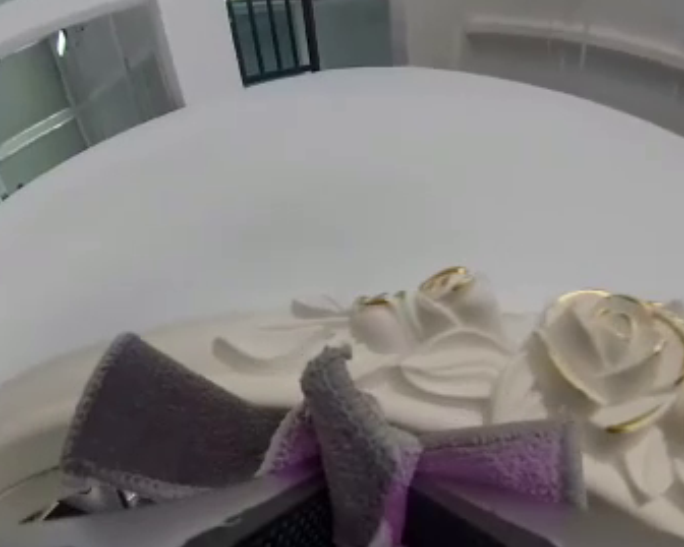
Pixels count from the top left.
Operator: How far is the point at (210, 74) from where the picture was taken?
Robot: 74.3 in
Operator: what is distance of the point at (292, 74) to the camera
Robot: 95.0 in
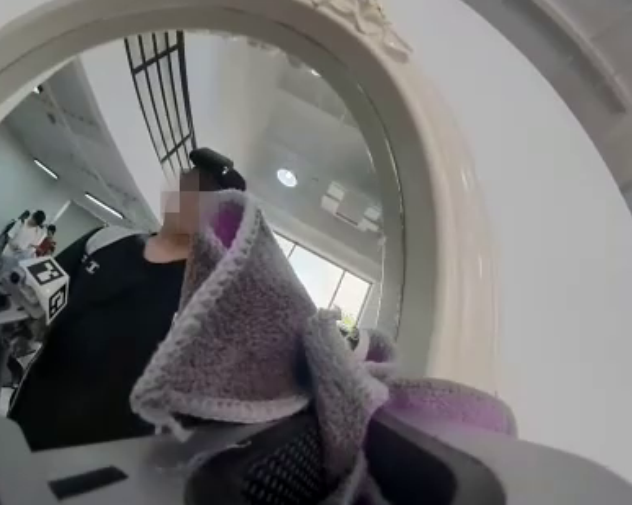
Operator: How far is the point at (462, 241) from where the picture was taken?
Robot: 4.4 in
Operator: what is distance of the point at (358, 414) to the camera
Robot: 2.9 in
